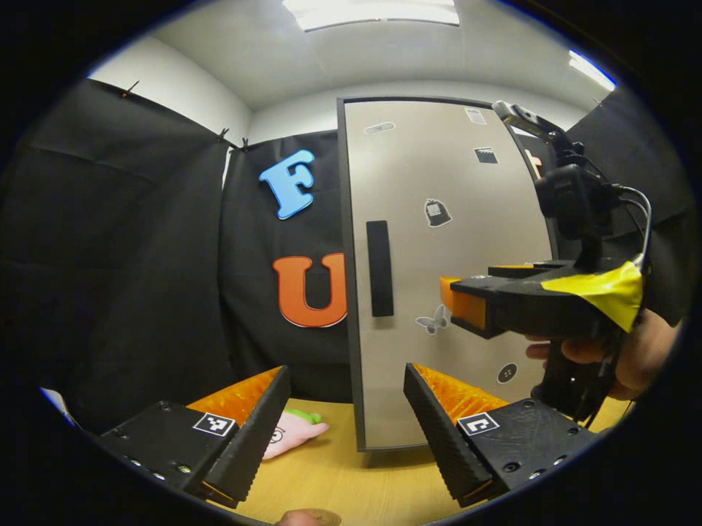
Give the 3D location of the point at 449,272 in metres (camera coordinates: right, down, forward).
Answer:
(0.150, 0.016, 0.334)

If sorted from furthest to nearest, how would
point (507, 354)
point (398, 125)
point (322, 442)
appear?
point (322, 442)
point (398, 125)
point (507, 354)

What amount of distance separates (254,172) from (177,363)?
1.020 m

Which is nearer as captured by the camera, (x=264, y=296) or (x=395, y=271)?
(x=395, y=271)

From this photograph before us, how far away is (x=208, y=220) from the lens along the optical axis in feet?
2.791

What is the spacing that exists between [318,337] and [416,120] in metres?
0.828

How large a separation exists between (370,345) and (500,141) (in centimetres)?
52.3

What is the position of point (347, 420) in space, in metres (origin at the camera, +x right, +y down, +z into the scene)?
(-0.013, 0.599, 0.618)

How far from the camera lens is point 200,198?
2.661ft

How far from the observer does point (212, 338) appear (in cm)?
77.3

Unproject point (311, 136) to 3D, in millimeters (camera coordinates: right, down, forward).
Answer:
(-201, -737, 1023)

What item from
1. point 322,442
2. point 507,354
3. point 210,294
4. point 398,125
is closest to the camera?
point 507,354

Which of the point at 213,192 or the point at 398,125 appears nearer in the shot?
the point at 398,125

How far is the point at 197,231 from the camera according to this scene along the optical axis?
2.595 ft

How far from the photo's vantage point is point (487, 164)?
353 mm

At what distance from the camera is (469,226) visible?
341mm

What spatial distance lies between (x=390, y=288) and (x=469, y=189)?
0.789ft

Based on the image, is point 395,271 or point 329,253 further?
point 329,253

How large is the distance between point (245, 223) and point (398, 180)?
2.645 feet

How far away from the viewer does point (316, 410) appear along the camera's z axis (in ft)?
2.294

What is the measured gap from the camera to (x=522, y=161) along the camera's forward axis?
0.344m

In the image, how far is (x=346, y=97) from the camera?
0.411 metres

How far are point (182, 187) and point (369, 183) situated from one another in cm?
81.6
